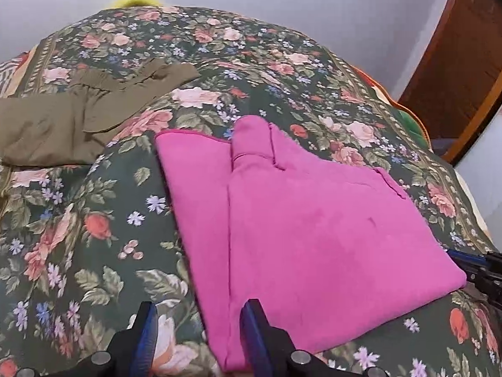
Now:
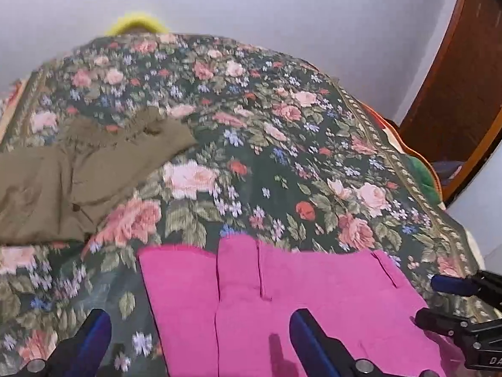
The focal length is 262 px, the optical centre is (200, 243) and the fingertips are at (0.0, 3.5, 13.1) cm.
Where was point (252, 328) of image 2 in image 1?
[265, 189]
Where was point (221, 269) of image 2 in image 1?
[236, 143]
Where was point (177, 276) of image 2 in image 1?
[190, 152]
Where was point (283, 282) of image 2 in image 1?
[294, 159]
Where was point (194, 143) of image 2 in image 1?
[198, 76]
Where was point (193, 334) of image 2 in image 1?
[204, 196]
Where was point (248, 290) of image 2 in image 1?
[263, 159]
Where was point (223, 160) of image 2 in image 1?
[224, 87]
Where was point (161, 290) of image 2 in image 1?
[175, 162]
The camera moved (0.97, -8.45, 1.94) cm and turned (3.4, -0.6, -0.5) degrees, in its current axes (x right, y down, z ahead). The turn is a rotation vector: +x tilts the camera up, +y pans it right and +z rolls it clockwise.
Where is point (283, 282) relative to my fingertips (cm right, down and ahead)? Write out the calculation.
Match in image 1: (294, 159)
Lens distortion: too large to triangulate
Estimated depth ≈ 17.9 cm
Right of the camera ≈ 6.0 cm
Down from the camera ≈ 2.8 cm
From the fingertips = (right, down, depth) - fingertips = (6.0, 2.8, 17.9) - (0.0, 3.5, 13.1) = (6.0, -0.7, 4.8) cm
If I closed now, would that point be between the fingertips? no
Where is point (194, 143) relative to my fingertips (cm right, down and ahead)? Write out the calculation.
Match in image 1: (198, 76)
Lens distortion: too large to triangulate
Estimated depth ≈ 27.8 cm
Right of the camera ≈ -0.7 cm
Down from the camera ≈ -11.1 cm
From the fingertips = (right, down, depth) - fingertips = (-0.7, -11.1, 27.8) - (0.0, 3.5, 13.1) = (-0.7, -14.6, 14.7) cm
If I closed now, would that point be between the fingertips? no
